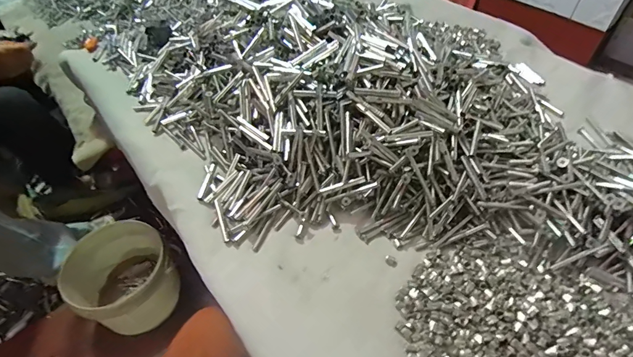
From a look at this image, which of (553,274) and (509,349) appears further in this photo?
(553,274)

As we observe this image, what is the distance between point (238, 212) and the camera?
1.739 feet

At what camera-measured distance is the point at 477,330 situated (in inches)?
16.28

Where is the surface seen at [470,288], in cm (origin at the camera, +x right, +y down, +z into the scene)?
(18.9, 13.4, 45.1)

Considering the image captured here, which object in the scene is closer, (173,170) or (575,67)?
(173,170)

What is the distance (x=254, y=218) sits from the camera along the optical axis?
0.521 m

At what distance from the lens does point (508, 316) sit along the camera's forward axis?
0.418 m

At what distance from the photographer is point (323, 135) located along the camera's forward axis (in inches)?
20.78

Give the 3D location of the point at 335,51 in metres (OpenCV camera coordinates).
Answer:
(0.030, -0.196, 0.568)

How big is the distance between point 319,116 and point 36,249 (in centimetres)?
83.1

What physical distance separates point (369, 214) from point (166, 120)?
1.305 ft

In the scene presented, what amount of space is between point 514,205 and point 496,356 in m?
0.199

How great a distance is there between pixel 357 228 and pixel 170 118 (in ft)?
1.279

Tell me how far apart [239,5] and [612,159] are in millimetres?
685

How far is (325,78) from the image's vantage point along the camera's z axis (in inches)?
21.52

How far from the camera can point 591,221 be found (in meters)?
0.493

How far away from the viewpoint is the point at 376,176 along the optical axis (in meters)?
0.523

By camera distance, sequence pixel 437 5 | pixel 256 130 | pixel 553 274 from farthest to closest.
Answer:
pixel 437 5, pixel 256 130, pixel 553 274

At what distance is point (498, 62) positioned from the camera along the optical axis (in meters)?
0.734

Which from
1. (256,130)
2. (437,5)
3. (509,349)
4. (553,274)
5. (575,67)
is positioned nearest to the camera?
(509,349)

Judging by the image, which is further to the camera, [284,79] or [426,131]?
[284,79]

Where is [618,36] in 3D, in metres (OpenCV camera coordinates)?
(1.103, -0.519, 1.342)

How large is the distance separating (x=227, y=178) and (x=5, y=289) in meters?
1.018
